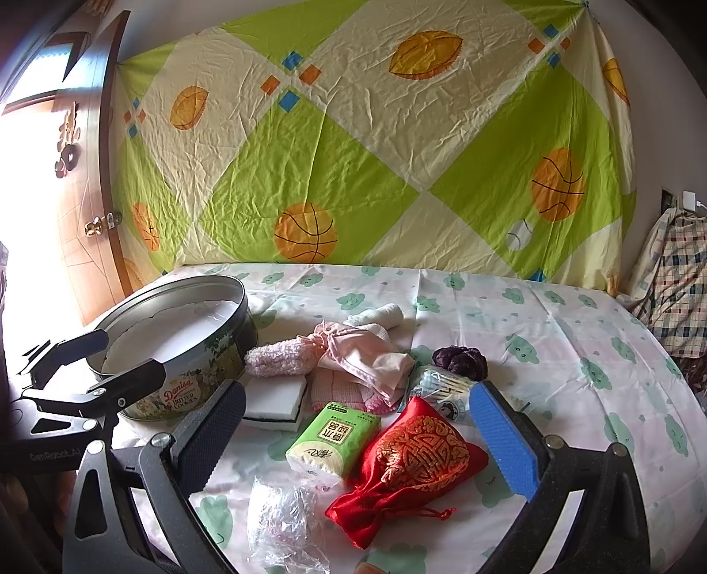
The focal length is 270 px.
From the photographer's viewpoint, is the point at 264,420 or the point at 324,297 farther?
the point at 324,297

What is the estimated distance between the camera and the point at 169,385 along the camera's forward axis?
0.692ft

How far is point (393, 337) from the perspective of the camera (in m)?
0.350

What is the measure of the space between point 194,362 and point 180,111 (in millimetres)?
659

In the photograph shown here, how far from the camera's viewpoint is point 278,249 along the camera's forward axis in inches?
23.48

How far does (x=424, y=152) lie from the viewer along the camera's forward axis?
17.04 inches

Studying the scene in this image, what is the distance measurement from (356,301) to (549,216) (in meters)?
0.432

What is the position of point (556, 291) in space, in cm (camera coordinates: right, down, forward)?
(41.1, -2.7, 44.9)

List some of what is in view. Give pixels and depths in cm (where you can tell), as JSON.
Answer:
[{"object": "green tissue pack", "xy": [334, 436], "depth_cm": 18.5}, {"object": "fluffy pink sock", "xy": [278, 355], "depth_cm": 24.1}, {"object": "wooden door", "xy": [84, 212]}, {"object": "round Danisa cookie tin", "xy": [176, 348]}, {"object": "white sponge", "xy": [276, 399], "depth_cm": 22.3}, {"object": "purple scrunchie", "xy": [459, 360], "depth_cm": 25.3}]

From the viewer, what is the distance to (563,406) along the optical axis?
0.209 metres

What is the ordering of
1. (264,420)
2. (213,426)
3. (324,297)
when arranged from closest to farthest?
(213,426) < (264,420) < (324,297)

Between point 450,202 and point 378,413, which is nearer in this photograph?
point 378,413

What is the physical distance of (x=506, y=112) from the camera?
35.3cm

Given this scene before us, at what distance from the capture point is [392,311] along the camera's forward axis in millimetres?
359

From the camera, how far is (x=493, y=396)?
9.2 centimetres

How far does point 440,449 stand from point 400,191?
1.474 feet

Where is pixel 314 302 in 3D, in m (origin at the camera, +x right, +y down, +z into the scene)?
(-0.070, -0.003, 0.453)

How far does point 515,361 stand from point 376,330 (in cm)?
18.0
